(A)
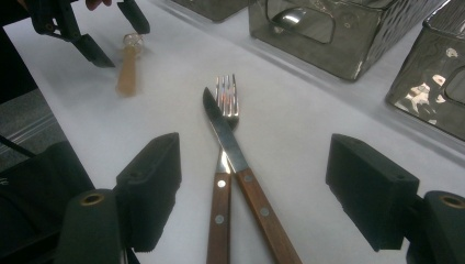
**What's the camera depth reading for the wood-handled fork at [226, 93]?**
251 mm

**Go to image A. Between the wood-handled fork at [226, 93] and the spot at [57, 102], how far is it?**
192 mm

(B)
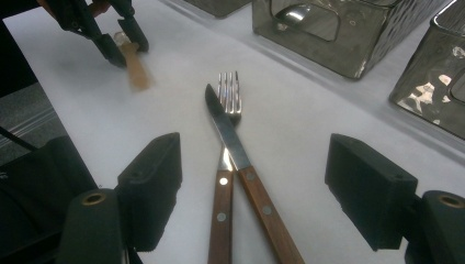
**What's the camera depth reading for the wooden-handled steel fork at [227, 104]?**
236 mm

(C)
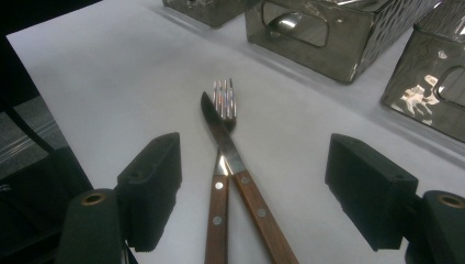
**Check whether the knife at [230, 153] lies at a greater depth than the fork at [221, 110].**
No

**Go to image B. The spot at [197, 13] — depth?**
355 mm

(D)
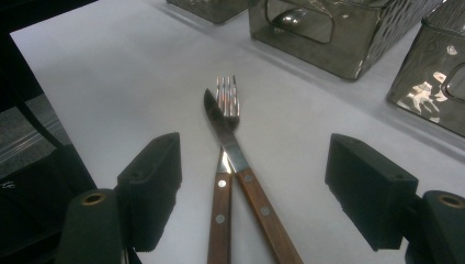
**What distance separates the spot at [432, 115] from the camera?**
196 mm

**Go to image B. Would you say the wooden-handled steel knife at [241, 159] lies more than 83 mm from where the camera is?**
Yes

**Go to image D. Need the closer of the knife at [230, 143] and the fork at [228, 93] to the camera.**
The knife

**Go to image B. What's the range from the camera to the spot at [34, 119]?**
1158 mm

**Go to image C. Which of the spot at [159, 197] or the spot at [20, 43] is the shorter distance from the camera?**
The spot at [159, 197]

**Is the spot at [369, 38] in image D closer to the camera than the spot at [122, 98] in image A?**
Yes

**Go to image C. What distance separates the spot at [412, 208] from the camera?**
65 mm

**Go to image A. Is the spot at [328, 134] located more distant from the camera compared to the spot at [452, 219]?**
Yes

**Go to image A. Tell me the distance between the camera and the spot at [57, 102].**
268 mm

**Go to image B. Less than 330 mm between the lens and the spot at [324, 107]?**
Yes

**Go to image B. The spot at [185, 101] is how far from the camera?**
246 mm

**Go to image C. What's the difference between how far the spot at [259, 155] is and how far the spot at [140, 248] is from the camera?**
134 mm

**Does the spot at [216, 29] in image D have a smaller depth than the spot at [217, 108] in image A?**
No

